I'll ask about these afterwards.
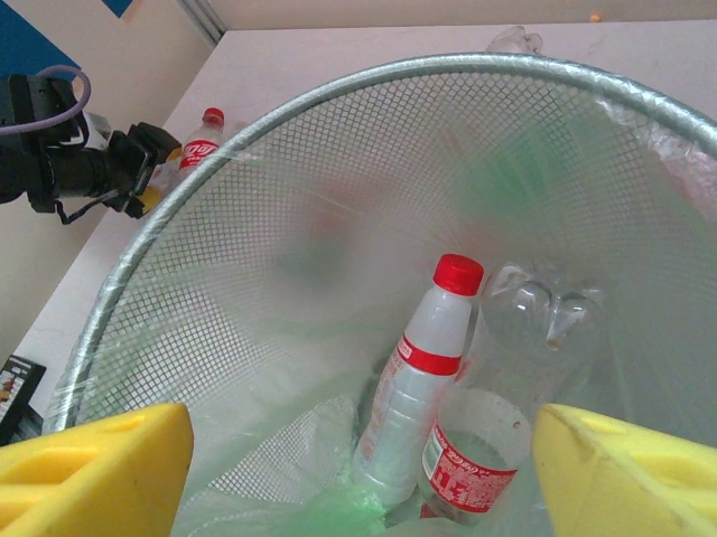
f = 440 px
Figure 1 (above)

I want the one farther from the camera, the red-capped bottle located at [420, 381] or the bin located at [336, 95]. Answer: the red-capped bottle
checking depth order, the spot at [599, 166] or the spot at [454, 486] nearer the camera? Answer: the spot at [599, 166]
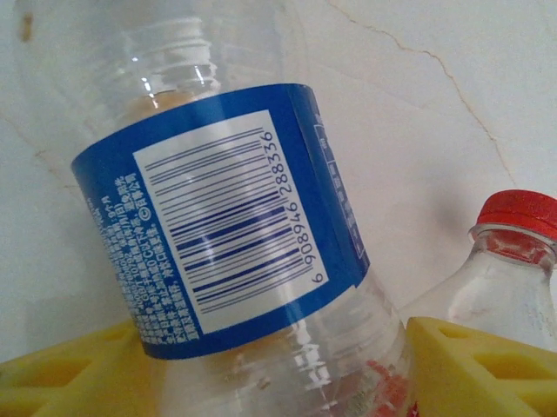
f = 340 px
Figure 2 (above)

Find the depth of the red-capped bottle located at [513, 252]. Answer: about 4.7 inches
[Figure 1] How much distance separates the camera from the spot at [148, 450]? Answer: about 3.0 inches
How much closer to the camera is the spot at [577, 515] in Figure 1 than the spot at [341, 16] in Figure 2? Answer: 2.5 inches
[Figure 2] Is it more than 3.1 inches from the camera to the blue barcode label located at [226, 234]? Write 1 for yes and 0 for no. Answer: 0
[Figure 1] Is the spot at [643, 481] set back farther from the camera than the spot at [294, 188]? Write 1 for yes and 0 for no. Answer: 0
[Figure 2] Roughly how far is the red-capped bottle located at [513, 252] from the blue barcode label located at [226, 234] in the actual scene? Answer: about 4.3 inches
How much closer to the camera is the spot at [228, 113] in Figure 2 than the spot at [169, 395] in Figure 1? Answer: 6.3 inches
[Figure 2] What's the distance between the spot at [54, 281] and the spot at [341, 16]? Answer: about 5.5 inches
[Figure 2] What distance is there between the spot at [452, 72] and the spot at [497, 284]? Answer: about 4.1 inches
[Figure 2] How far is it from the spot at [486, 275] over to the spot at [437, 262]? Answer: about 1.3 inches
